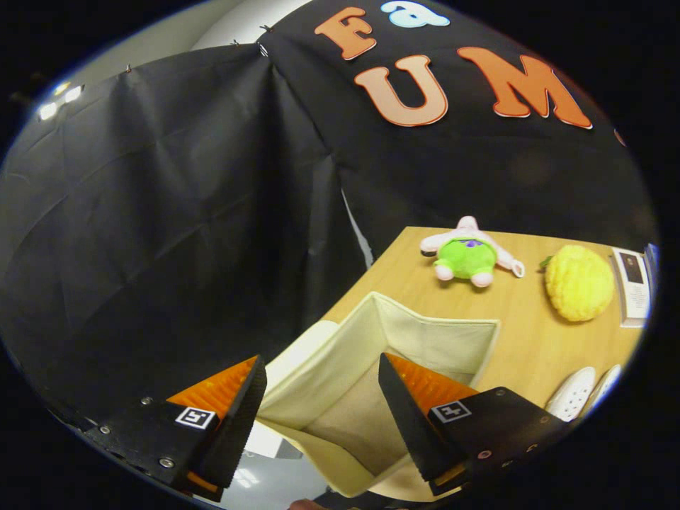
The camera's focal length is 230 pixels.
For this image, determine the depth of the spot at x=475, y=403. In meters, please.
0.064 meters
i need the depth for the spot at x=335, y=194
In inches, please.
39.1 inches
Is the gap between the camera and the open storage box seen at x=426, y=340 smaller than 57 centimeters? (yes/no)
yes
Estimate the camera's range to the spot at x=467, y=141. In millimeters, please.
575 millimeters
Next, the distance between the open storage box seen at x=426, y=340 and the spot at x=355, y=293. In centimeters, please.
33.0 centimeters
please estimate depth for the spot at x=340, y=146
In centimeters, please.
91.8 centimeters
